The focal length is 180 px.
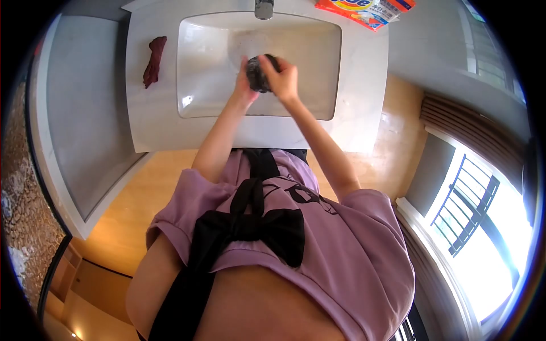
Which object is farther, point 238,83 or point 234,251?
point 238,83

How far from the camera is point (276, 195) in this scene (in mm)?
251

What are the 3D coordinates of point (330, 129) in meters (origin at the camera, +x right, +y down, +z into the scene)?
(0.182, -0.152, 0.472)

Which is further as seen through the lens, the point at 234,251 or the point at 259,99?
the point at 259,99

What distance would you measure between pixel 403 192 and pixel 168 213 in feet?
7.83

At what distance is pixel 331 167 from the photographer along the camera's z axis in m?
0.34

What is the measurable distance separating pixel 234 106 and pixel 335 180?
268 millimetres

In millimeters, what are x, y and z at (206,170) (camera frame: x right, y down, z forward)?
(-122, -23, 330)

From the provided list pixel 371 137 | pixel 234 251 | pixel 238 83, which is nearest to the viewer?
pixel 234 251

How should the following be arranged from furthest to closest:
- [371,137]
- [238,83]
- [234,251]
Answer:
[371,137] → [238,83] → [234,251]

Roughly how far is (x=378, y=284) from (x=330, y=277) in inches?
2.59

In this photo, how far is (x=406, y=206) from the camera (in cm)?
163.8

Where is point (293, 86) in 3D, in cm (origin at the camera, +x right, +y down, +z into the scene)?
(5.2, -19.2, 31.4)

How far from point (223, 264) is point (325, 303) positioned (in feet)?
0.36

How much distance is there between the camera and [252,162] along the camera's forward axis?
1.388ft

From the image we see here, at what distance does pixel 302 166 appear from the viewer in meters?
0.51

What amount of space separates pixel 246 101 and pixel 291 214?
28.3 centimetres

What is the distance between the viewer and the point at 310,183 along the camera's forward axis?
456mm

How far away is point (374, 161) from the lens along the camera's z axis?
1.46 m

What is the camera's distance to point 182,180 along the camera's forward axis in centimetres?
29.8

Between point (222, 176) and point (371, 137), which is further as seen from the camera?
point (371, 137)

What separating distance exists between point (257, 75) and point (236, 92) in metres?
0.06

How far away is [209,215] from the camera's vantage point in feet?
0.59
